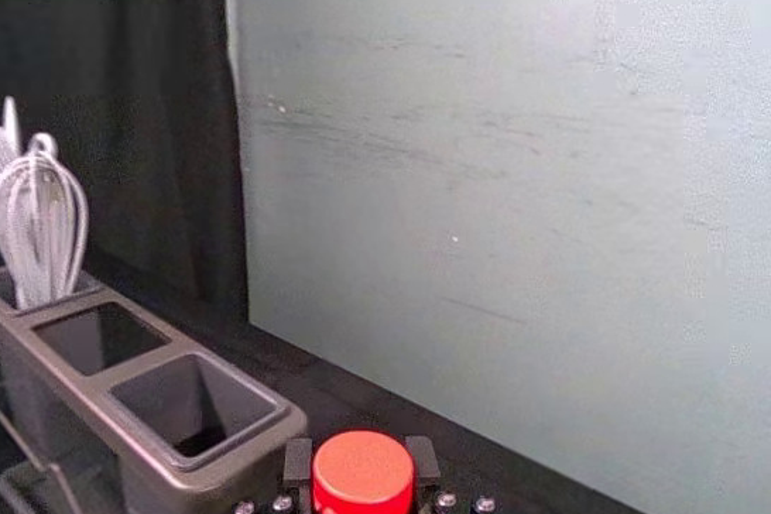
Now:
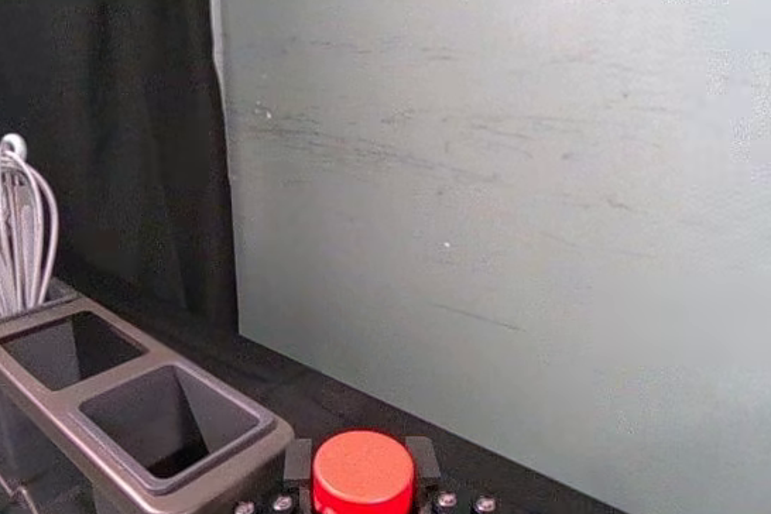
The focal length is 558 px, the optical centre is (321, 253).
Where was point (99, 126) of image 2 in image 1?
[115, 118]
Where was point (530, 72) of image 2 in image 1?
[539, 71]
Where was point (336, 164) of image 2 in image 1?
[347, 158]
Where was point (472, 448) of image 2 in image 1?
[475, 437]
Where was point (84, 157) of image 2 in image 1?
[100, 149]
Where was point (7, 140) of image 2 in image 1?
[39, 139]
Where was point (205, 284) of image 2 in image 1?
[217, 274]
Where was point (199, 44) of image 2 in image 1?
[214, 38]
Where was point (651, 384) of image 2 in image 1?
[653, 379]
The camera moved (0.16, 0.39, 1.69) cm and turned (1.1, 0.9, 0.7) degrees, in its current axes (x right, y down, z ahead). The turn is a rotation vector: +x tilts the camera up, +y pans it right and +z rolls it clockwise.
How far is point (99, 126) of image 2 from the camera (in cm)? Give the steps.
In image 1: (115, 118)
Lens distortion: small
Corrected for the turn = (115, 118) rotated by (-1.1, -0.9, -0.7) degrees = (104, 131)
Parallax in x = 104 - 99 = 5 px, too small to triangulate
Estimated depth ≈ 88.0 cm
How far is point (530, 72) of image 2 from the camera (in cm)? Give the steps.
In image 1: (539, 71)
Lens distortion: small
Corrected for the turn = (539, 71) rotated by (-1.1, -0.9, -0.7) degrees = (526, 81)
Parallax in y = 81 - 72 = 9 px, too small to triangulate
Estimated depth ≈ 62.4 cm
